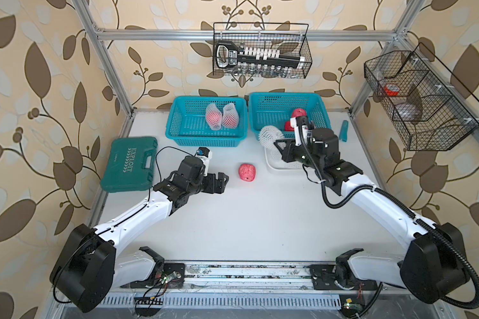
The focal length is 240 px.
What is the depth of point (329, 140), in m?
0.600
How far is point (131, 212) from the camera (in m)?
0.512
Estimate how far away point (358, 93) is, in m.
1.179
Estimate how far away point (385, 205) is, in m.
0.493
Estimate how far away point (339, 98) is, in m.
1.206
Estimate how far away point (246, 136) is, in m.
1.020
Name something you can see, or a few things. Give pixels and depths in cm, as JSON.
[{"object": "green plastic tool case", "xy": [130, 165], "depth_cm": 96.5}]
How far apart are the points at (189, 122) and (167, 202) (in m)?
0.651
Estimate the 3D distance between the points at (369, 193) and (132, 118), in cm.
109.1
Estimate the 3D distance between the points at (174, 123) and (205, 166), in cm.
39.8
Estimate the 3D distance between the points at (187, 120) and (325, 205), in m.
0.796
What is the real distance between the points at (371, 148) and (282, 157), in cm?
65.7
